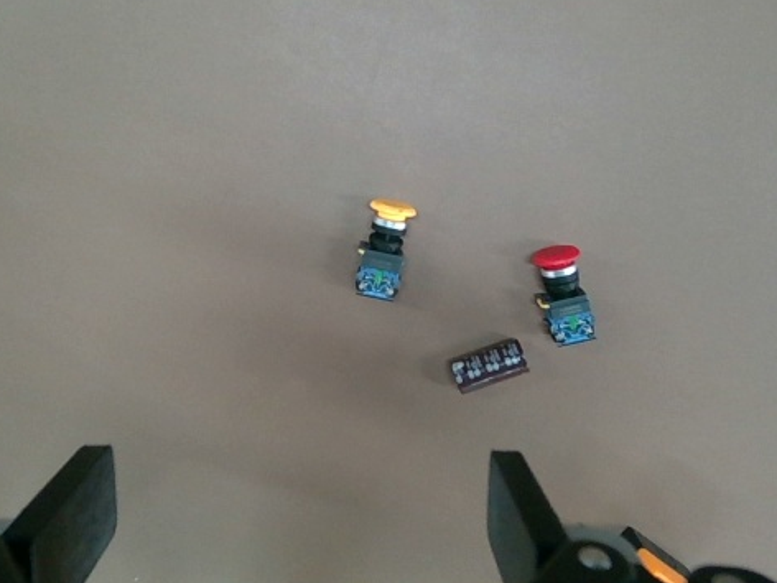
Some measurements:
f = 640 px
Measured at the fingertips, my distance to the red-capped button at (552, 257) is 16 inches.
